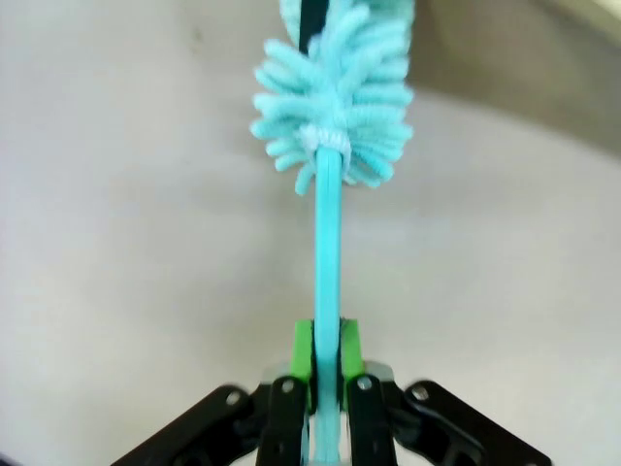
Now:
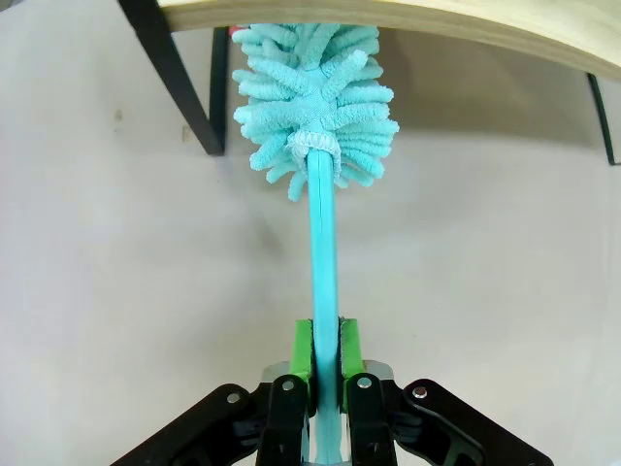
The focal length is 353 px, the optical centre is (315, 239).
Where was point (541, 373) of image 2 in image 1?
[566, 381]
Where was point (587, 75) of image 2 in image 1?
out of view
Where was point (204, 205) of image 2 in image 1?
hidden
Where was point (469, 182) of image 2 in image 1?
[543, 178]
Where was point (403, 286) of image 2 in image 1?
[466, 267]
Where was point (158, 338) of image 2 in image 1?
[206, 275]
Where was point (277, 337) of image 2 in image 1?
hidden
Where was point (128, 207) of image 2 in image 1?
[199, 131]
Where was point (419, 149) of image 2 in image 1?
[504, 135]
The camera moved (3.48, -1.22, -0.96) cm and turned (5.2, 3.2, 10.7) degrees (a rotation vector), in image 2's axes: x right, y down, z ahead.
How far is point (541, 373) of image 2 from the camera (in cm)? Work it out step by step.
Same point in image 1: (566, 381)
Lens distortion: too large to triangulate
Estimated depth ≈ 26.3 cm
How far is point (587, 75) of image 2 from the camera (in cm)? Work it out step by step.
Same point in image 1: out of view, so can't triangulate
Estimated depth ≈ 28.9 cm
